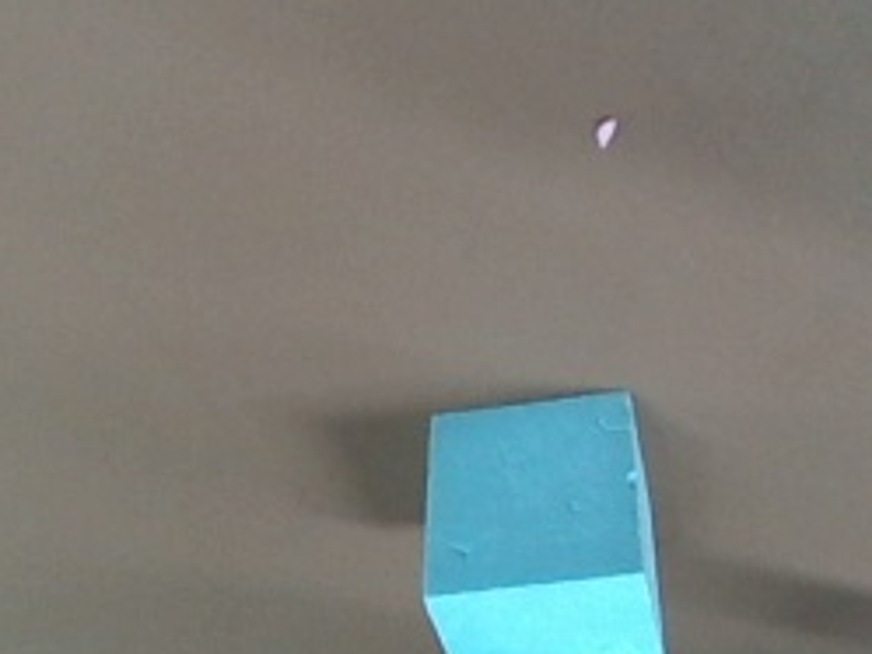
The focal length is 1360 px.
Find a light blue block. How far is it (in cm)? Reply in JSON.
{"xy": [544, 543], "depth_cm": 36.0}
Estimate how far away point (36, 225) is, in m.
0.344
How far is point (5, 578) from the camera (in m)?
0.460
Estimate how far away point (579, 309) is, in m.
0.367
